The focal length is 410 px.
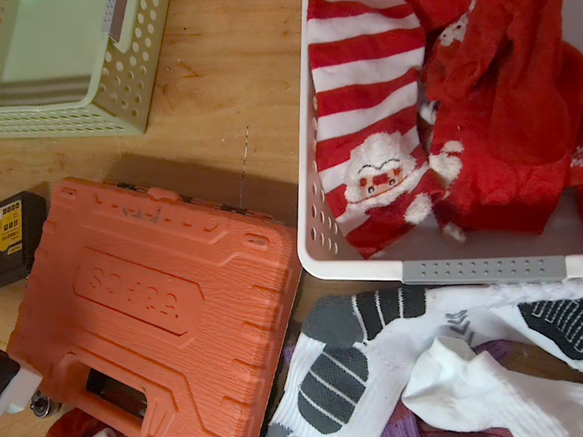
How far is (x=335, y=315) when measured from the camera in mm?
262

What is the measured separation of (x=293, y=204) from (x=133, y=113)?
20.3cm

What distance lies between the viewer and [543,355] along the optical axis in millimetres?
273

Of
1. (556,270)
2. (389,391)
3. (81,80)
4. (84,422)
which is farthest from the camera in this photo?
(81,80)

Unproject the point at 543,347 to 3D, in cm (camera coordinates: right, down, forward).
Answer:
(15.8, 7.6, 25.5)

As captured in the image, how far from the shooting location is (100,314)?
35.3cm

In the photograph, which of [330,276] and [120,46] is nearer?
[330,276]

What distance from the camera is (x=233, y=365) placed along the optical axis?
29.6cm

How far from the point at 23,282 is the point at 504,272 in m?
0.507

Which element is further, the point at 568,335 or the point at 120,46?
the point at 120,46

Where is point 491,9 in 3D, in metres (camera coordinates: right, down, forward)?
(0.114, -0.110, 0.249)

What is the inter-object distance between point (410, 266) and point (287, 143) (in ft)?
0.625

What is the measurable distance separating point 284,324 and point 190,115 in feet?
0.793

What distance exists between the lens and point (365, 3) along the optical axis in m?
0.309

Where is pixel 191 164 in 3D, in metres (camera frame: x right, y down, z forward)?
(-0.102, -0.050, 0.425)

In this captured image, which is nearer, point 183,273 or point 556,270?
point 556,270

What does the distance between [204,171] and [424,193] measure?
0.734 ft

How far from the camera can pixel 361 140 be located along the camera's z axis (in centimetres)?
28.4

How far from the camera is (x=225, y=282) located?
12.41 inches

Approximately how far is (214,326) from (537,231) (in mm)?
237

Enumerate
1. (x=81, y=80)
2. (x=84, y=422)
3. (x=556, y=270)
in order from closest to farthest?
(x=556, y=270), (x=84, y=422), (x=81, y=80)

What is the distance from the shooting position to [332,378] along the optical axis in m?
0.280

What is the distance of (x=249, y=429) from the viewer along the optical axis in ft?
0.948
